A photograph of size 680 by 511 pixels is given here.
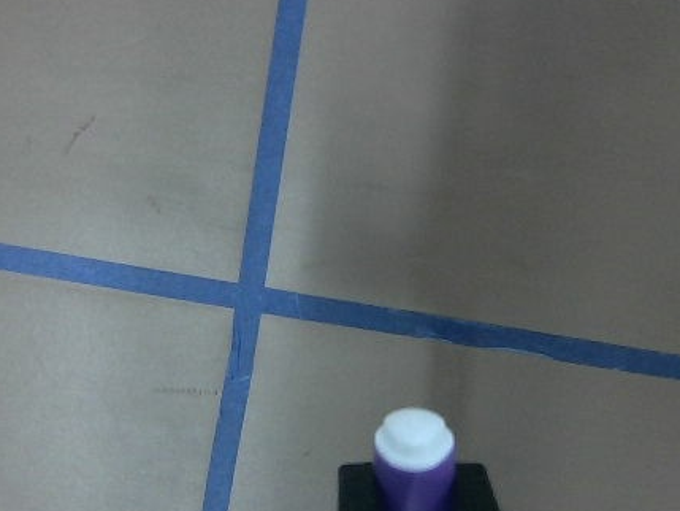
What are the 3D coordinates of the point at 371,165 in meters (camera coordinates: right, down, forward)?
(0.012, -0.033, 0.273)

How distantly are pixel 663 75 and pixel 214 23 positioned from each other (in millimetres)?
166

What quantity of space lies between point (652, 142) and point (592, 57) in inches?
1.54

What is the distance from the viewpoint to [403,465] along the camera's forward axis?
14.0 centimetres

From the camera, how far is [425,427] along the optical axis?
0.471ft

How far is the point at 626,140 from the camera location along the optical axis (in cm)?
27.3

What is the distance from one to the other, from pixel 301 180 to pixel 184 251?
0.051 m

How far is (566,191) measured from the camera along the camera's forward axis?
276 mm

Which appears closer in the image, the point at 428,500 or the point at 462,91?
the point at 428,500

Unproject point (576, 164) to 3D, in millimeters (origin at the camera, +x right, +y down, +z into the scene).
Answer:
(89, -34, 274)

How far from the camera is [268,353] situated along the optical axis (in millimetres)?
283

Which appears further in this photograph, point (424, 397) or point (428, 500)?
point (424, 397)

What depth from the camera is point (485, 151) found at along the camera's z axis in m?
0.273

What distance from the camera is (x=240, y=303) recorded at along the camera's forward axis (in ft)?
0.918

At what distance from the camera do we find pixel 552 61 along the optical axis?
0.268 meters

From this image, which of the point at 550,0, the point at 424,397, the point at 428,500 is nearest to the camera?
the point at 428,500

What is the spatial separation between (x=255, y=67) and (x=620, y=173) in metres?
0.142

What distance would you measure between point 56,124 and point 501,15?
167 mm

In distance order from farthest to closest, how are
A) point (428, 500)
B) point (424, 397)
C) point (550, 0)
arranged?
point (424, 397) > point (550, 0) > point (428, 500)

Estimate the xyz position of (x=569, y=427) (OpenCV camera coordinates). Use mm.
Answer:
(91, 68, 290)

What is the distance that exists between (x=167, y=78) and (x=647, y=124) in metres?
0.178

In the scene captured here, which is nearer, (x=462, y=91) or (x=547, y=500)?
(x=462, y=91)

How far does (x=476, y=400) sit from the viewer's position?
0.288 meters
